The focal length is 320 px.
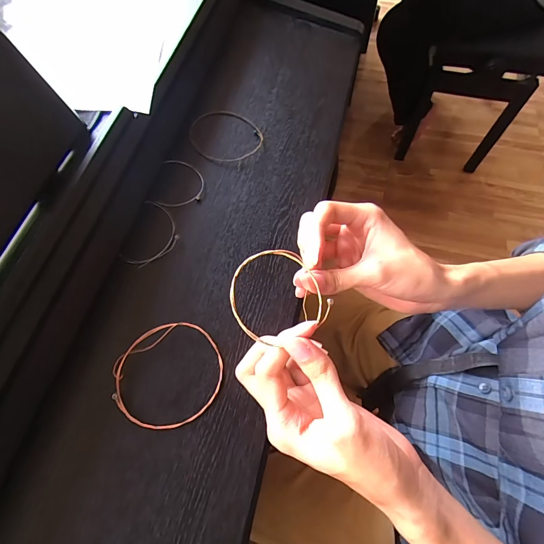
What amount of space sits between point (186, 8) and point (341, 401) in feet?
1.722

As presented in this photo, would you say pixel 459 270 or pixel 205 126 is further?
pixel 205 126

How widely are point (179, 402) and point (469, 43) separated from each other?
118.5cm

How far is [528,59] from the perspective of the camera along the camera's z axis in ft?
3.013

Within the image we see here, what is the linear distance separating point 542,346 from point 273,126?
0.368 meters

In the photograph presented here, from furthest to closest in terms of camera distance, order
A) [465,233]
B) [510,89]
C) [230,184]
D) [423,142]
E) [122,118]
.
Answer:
[423,142] → [465,233] → [510,89] → [230,184] → [122,118]

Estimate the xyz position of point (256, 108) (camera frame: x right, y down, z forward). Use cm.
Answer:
(-2.0, -21.5, 42.7)

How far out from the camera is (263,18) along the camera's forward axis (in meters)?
0.509

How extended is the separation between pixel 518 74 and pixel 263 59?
90.4 centimetres

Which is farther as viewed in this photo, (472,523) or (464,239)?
(464,239)

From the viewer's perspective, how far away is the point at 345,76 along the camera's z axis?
1.577 ft

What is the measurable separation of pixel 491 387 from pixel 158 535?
35.6 cm

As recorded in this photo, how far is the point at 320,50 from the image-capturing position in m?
0.493

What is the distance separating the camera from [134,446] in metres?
0.275

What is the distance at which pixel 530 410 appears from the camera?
244 millimetres

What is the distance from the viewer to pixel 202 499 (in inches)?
10.52

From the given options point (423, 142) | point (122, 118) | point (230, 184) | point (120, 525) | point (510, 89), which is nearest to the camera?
point (120, 525)

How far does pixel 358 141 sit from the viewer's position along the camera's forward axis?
1.538 m

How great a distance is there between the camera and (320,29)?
51.1 centimetres

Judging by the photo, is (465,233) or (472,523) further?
(465,233)

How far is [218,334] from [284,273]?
95 millimetres

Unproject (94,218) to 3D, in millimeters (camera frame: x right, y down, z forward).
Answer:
(-174, -52, 319)

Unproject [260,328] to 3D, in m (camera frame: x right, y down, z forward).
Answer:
(-0.011, 0.057, 0.326)
